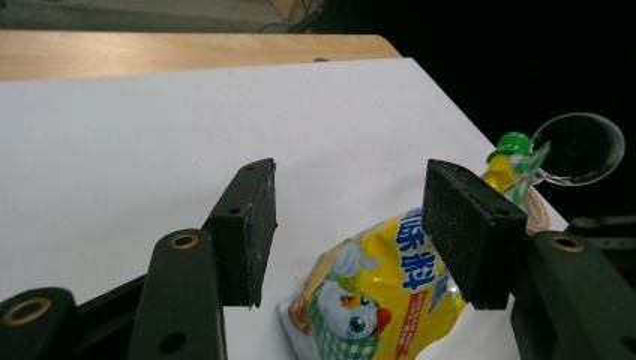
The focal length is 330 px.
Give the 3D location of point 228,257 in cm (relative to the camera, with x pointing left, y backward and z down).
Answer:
(2.1, -7.5, 1.8)

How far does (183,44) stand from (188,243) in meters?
0.414

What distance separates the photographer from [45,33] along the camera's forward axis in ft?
1.075

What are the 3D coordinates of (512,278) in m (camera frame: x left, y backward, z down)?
(-0.045, -0.075, 0.023)

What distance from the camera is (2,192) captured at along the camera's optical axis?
21.6 centimetres

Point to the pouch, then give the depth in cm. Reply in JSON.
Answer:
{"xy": [375, 300], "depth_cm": 19.2}

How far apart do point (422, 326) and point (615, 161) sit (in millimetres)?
304

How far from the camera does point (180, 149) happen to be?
0.299m

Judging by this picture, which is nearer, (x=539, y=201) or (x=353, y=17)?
(x=539, y=201)

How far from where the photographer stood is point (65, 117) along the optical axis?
0.267 m

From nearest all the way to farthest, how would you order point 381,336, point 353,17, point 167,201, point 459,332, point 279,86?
point 381,336, point 167,201, point 459,332, point 279,86, point 353,17

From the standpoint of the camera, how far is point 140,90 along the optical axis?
0.316 meters

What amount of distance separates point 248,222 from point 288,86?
376 mm

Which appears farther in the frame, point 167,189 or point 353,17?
point 353,17

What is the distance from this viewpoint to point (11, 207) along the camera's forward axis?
0.701 ft

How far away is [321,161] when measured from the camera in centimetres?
37.4

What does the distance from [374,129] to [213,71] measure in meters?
0.223

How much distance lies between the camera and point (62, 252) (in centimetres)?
21.2
